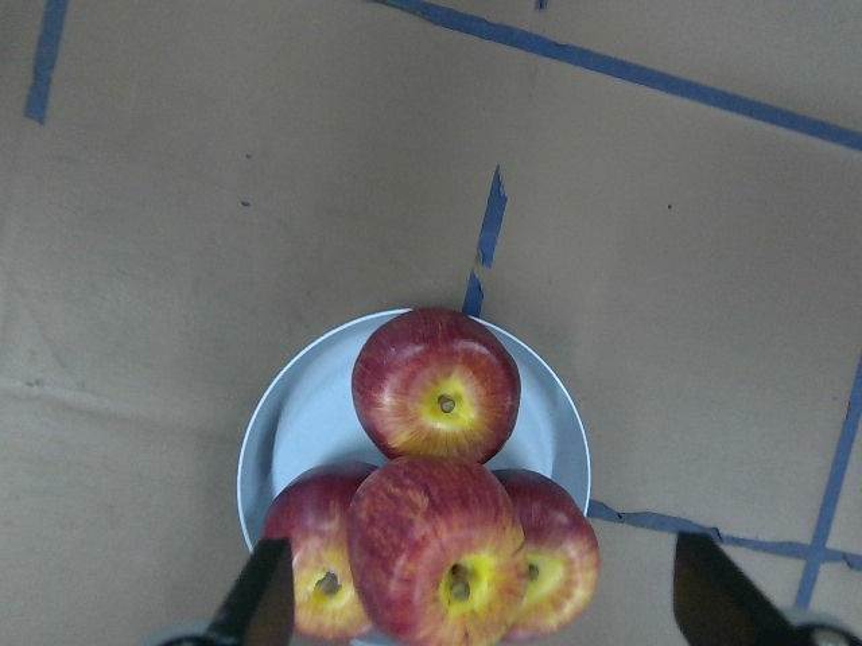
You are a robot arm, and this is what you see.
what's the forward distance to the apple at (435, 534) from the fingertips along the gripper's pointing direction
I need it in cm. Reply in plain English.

The approach depth from the fingertips to the apple at (435, 534) is about 5.1 centimeters.

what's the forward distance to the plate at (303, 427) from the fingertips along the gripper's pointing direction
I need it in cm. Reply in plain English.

The approach depth from the fingertips to the plate at (303, 427) is about 17.0 centimeters.

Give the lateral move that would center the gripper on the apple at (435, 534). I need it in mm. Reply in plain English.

Compared with the fingertips, the apple at (435, 534) sits off to the side by 12 millimeters to the left.

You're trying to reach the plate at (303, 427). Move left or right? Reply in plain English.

In this image, the plate at (303, 427) sits on the gripper's left.

